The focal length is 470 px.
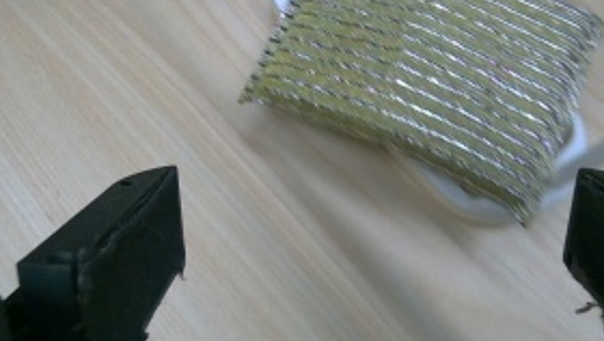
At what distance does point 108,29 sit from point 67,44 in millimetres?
20

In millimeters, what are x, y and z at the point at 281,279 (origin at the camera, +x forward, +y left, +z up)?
(195, 8, -45)

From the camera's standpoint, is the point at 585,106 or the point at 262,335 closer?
the point at 262,335

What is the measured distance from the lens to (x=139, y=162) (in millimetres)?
211

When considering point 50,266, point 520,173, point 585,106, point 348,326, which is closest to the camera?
point 50,266

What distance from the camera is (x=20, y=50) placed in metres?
0.231

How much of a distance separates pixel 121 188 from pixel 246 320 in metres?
0.121

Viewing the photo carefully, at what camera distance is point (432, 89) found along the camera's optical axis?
6.87 inches

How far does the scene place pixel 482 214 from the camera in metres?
0.196

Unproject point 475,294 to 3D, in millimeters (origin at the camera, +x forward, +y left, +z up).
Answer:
(191, -72, -51)

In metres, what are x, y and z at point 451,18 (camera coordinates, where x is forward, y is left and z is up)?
(0.182, -0.060, 0.061)

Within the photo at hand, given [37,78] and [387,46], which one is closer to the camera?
[387,46]

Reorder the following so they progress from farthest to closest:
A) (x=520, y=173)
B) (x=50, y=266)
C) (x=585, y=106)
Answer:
1. (x=585, y=106)
2. (x=520, y=173)
3. (x=50, y=266)

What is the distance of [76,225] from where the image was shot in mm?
73

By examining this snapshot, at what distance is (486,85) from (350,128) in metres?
0.055

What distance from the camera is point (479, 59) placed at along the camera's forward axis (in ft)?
0.581

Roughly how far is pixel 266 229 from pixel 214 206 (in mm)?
25

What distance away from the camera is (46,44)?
0.231m

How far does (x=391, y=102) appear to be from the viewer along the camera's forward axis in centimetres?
17.4

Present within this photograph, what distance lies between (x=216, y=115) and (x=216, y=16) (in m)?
0.053

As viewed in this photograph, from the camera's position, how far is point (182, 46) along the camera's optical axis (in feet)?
0.746

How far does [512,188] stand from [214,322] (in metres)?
0.126

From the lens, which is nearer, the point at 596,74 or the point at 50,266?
the point at 50,266
